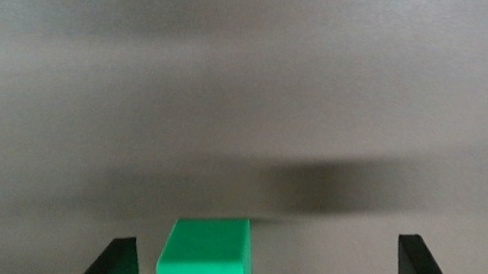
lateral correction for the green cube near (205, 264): left
